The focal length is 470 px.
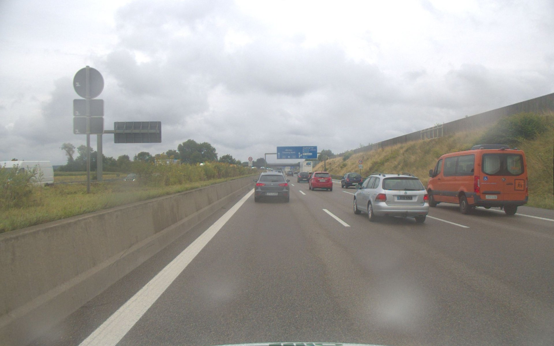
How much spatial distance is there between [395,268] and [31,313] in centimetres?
525

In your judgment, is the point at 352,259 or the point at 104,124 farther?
the point at 104,124

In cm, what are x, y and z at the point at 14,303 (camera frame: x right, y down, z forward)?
(-223, 106, 388)

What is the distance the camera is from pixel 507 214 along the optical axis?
17535 millimetres

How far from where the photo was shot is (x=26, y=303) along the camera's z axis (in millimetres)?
4135

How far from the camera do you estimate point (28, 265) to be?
13.9 ft

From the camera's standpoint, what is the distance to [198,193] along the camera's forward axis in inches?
558

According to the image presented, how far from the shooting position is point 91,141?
38.2ft

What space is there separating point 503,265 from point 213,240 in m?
5.71

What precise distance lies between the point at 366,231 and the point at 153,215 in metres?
5.88

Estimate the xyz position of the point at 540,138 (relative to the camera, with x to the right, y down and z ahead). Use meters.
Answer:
(20.62, -2.38, 37.14)

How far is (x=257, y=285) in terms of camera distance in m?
6.31

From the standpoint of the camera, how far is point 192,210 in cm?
1285

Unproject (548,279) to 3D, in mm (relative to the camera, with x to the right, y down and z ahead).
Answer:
(3930, 1536, 6854)

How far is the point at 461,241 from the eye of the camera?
34.4 feet

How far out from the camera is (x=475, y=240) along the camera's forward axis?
10.8 m

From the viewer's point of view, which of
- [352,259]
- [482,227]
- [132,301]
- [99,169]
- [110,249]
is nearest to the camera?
[132,301]

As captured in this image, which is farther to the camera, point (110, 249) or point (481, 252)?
point (481, 252)

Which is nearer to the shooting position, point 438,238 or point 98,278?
point 98,278

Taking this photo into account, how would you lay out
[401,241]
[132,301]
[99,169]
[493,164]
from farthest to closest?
[99,169], [493,164], [401,241], [132,301]

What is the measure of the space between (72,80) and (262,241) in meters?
6.11

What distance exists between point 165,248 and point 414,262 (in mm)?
4642

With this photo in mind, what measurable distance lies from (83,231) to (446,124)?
69234 mm
